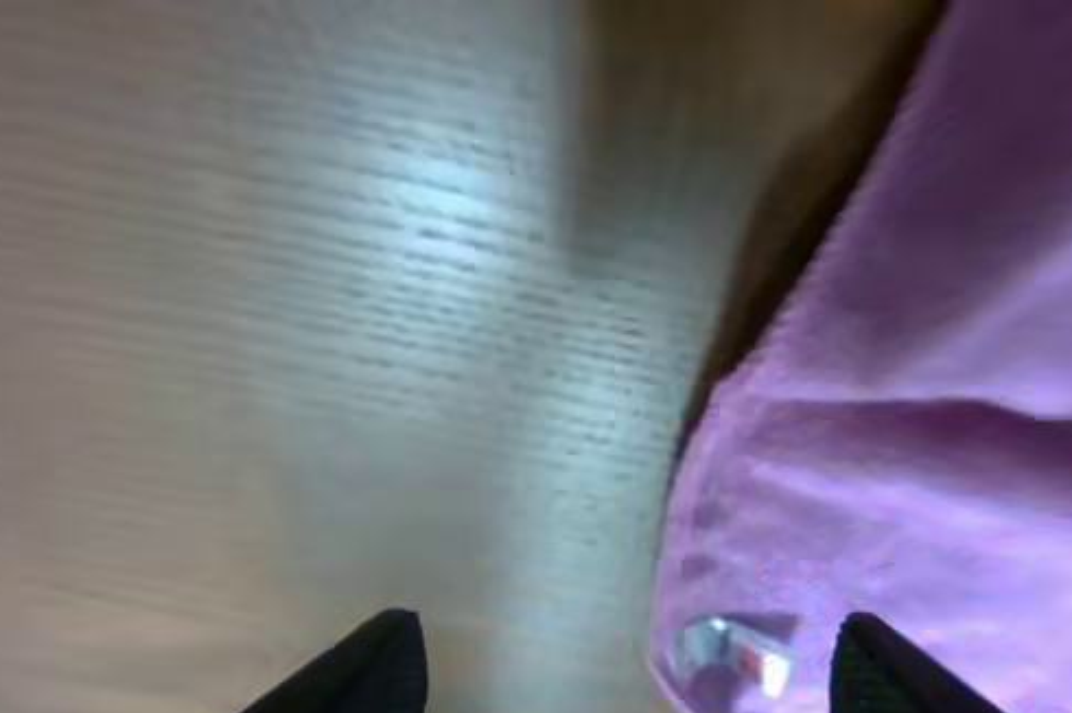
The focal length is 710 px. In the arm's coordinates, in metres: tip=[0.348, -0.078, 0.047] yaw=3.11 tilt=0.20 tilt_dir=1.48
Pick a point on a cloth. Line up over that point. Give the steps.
Cloth: pixel (1000, 447)
Where the gripper would land: (621, 382)
Offset right in the image ≈ 0.079 m
Offset up in the image ≈ -0.013 m
Image right, in the arm's axes = (cos(yaw), sin(yaw)) = (cos(3.11), sin(3.11)) = (-1.000, 0.032)
Image up, in the arm's axes = (-sin(yaw), cos(yaw)) = (-0.032, -1.000)
Move = offset right × image right + offset up × image up = 0.079 × (-1.000, 0.032) + (-0.013) × (-0.032, -1.000) = (-0.079, 0.016) m
Goal = tip + move = (0.348, -0.078) + (-0.079, 0.016) = (0.269, -0.062) m
Length of the move = √((-0.079)² + 0.016²) = 0.081 m
Lined up to begin with (within 0.02 m)? 0.081 ≥ 0.02, so no
